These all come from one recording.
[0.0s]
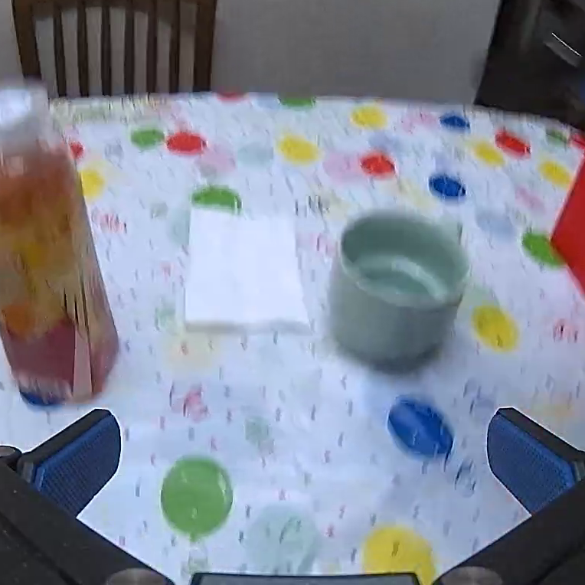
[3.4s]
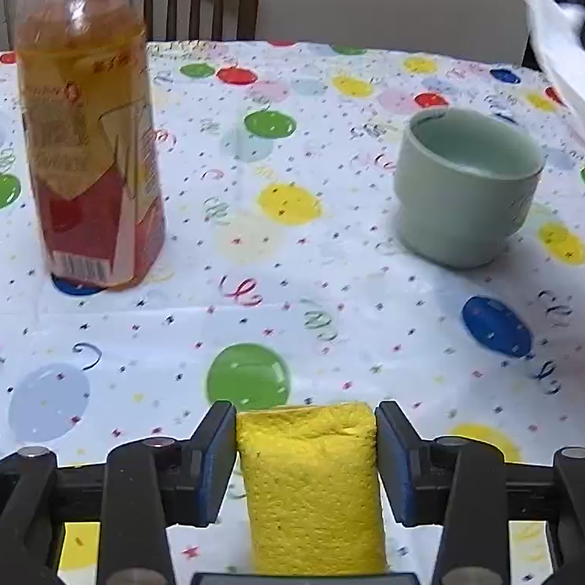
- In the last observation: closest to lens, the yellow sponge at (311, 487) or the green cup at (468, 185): yellow sponge
